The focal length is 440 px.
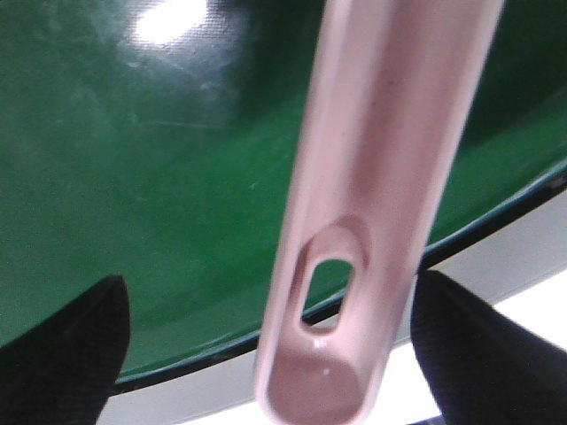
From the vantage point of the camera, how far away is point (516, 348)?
8.2 centimetres

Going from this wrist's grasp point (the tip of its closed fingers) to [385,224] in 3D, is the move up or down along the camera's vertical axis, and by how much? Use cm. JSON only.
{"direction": "up", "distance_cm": 2.2}

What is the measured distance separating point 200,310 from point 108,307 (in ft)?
0.512

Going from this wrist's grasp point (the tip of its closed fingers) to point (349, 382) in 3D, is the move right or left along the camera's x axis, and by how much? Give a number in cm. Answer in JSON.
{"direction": "right", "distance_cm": 2.0}

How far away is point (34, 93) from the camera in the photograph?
0.178 meters

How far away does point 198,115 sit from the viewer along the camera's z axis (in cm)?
17.7

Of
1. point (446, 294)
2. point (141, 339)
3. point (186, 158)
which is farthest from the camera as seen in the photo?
point (141, 339)

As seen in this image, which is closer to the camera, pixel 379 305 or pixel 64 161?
pixel 379 305

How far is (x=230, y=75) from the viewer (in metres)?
0.166

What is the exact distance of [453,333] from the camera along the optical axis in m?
0.100

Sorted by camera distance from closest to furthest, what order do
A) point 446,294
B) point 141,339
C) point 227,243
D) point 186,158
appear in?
1. point 446,294
2. point 186,158
3. point 227,243
4. point 141,339

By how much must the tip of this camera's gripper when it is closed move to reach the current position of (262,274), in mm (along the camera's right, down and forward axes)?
(-5, 11, 108)

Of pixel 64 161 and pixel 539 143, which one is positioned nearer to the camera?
pixel 539 143

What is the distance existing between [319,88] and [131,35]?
7.9 cm

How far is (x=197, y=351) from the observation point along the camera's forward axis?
280 mm

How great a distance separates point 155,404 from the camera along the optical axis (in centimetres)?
28.6

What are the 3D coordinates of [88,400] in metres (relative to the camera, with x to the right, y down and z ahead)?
(-0.040, 0.044, 0.095)

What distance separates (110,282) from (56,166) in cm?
11.5

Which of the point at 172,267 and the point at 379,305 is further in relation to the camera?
the point at 172,267

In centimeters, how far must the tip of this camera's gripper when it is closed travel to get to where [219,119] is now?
8.6

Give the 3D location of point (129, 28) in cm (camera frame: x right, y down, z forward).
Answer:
(-5.1, -6.0, 15.8)

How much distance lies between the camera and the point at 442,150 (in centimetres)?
10.5

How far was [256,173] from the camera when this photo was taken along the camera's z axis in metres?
0.191

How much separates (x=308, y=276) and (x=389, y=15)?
6.9cm

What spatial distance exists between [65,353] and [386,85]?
9.4 centimetres

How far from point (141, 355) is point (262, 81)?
21.3cm

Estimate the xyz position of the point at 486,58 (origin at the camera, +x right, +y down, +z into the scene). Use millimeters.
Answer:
(72, -46, 148)
